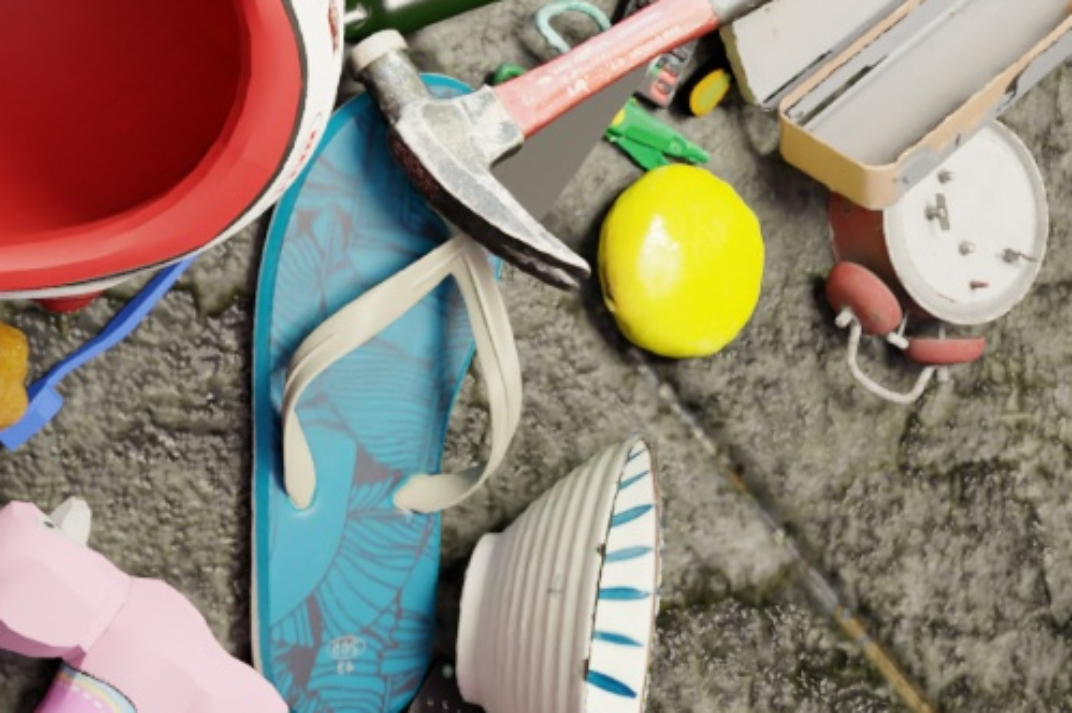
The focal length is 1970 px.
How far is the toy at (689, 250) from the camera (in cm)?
95.8
